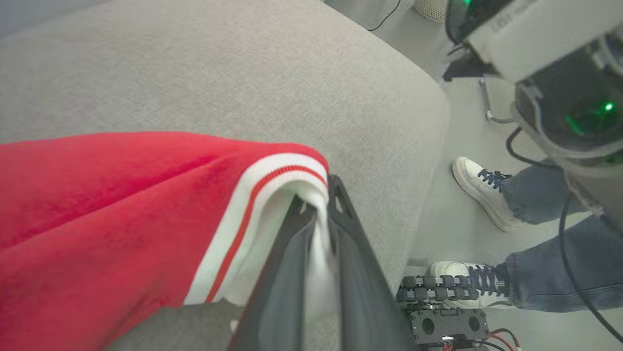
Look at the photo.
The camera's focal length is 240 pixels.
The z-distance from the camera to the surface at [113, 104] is 0.18 meters.
